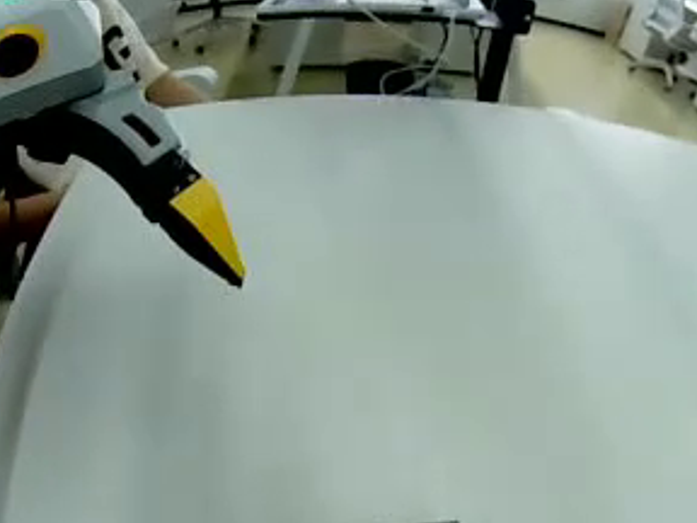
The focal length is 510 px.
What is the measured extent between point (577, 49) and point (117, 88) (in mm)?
4081

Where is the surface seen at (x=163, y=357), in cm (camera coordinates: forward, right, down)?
(30.2, -11.6, 5.4)

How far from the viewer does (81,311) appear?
33.2 centimetres

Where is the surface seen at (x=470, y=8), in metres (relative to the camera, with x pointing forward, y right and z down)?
(0.575, 0.135, -0.325)

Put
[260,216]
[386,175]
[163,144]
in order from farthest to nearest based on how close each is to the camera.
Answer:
[386,175] > [260,216] > [163,144]

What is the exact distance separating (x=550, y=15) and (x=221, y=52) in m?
2.825

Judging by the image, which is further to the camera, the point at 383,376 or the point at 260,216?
the point at 260,216

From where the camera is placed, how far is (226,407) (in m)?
0.276

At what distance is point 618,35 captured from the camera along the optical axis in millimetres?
3859

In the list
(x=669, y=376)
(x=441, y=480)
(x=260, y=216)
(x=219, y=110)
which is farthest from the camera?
(x=219, y=110)

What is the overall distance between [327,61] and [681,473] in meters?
2.653

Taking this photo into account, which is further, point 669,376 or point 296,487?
point 669,376

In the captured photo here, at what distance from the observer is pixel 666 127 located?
257.3 cm

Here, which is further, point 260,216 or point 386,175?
point 386,175

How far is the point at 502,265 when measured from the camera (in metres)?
0.375

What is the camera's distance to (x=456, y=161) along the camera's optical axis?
1.599 ft

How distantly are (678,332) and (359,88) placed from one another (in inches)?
69.77

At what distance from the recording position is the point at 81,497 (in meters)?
0.231

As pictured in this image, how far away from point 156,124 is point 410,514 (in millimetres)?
227

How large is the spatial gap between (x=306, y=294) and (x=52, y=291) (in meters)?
0.199

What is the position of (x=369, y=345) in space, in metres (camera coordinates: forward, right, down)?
(0.312, 0.013, 0.051)

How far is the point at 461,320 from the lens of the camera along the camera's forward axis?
33.0 centimetres

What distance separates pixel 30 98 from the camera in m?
0.198
